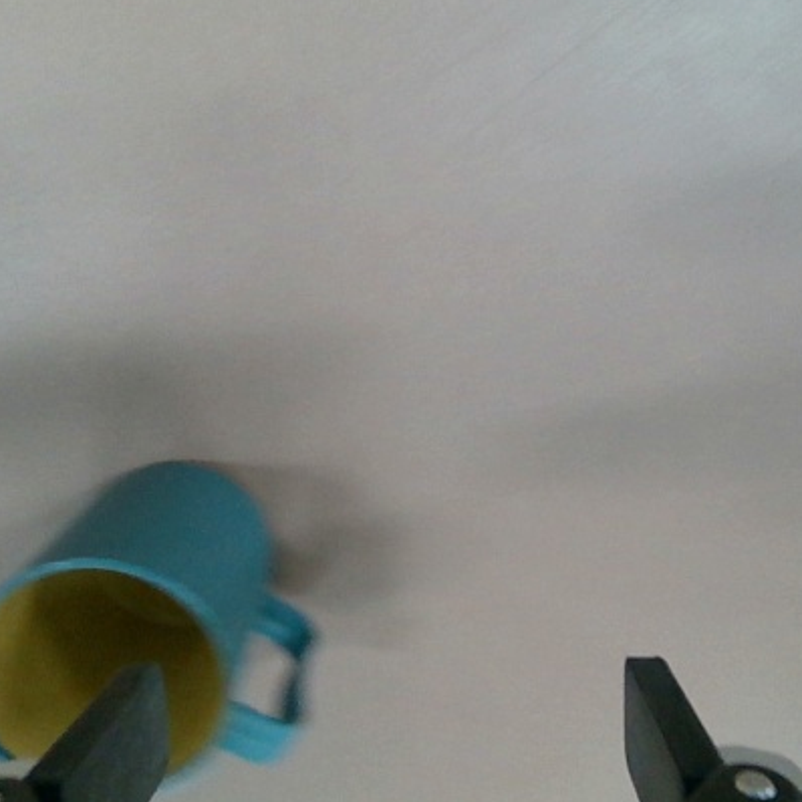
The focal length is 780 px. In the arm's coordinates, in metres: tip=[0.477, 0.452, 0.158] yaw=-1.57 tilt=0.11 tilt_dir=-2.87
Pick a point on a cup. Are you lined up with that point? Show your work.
Cup: pixel (140, 609)
Where the gripper would land: (406, 454)
Gap right in the image ≈ -0.102 m
Gap up in the image ≈ -0.052 m
Image right, in the arm's axes = (cos(yaw), sin(yaw)) = (cos(-1.57), sin(-1.57)) = (0.001, -1.000)
Image up, in the arm's axes = (-sin(yaw), cos(yaw)) = (1.000, 0.001)
Move = gap right · image right + gap up · image up = -0.102 · (0.001, -1.000) + (-0.052) · (1.000, 0.001) = (-0.052, 0.102) m
New position = tip + move = (0.477, 0.452) + (-0.052, 0.102) = (0.425, 0.554) m
Length of the move = √((-0.052)² + 0.102²) = 0.114 m
Lined up (within 0.02 m)? 0.114 ≥ 0.02, so no
